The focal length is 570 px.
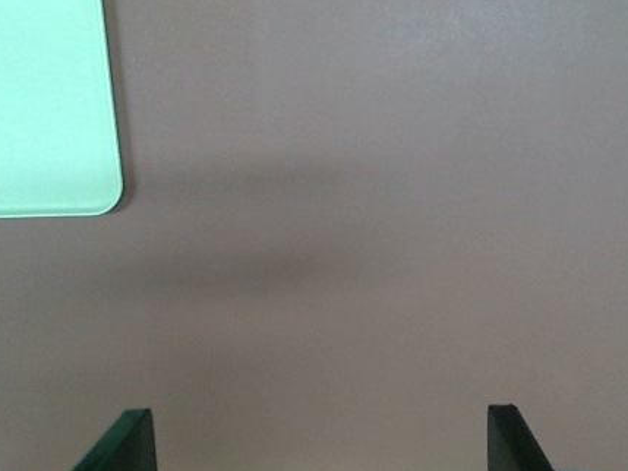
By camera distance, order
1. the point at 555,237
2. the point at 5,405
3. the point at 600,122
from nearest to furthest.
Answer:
the point at 600,122 → the point at 555,237 → the point at 5,405

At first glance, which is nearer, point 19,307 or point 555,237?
point 555,237

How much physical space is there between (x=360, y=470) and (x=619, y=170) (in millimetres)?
455

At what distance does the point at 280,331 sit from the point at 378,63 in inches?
12.35

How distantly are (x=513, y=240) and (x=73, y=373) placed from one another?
1.728 feet

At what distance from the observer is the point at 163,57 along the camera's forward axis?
58.7 cm

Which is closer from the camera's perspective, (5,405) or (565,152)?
(565,152)

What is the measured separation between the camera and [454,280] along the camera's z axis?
61.7cm

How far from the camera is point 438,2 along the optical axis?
545 millimetres

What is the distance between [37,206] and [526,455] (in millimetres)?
629

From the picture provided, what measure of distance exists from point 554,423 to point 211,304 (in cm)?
42.0

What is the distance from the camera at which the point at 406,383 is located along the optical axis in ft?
2.15

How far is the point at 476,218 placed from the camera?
1.959 feet

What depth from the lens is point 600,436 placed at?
2.128 ft

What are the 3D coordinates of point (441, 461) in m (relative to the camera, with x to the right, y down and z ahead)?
(0.153, 0.269, 0.676)

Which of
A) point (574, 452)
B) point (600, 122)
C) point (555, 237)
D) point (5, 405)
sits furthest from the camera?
point (5, 405)

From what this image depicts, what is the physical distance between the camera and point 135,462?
14.3cm

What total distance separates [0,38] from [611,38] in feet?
2.04

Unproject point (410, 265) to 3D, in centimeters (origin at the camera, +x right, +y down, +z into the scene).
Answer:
(10.7, 3.3, 61.8)

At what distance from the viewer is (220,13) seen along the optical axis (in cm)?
57.0

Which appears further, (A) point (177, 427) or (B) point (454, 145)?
(A) point (177, 427)

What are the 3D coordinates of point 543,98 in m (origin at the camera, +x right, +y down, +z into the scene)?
(0.236, -0.141, 0.558)

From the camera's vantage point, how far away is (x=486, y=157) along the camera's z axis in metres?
0.58
